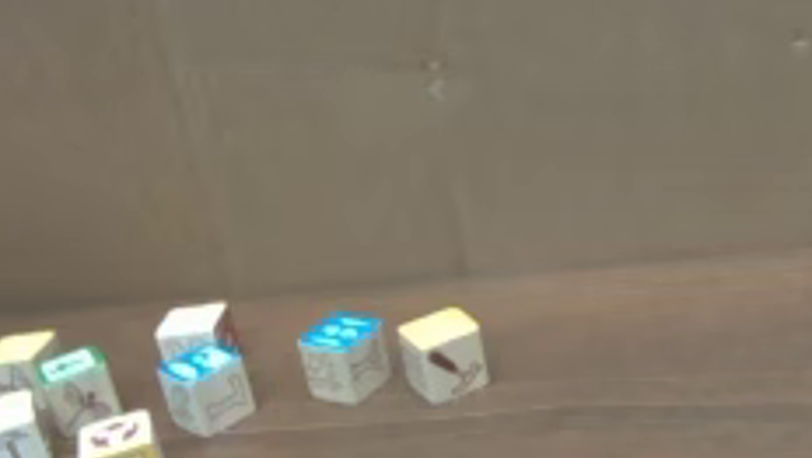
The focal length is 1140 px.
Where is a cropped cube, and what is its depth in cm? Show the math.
Pixel: (344, 351)
Edge pixels: (333, 315), (357, 399)
Size in the image = √((357 - 333)² + (399 - 315)²) = 87 px
Actual size ≈ 4.2 cm
Distance from the camera = focal length × actual size / size in the image = 1140 × 4.2 / 87 = 55.0 cm
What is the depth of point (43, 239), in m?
0.70
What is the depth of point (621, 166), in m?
0.62
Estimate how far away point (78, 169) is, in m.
0.68
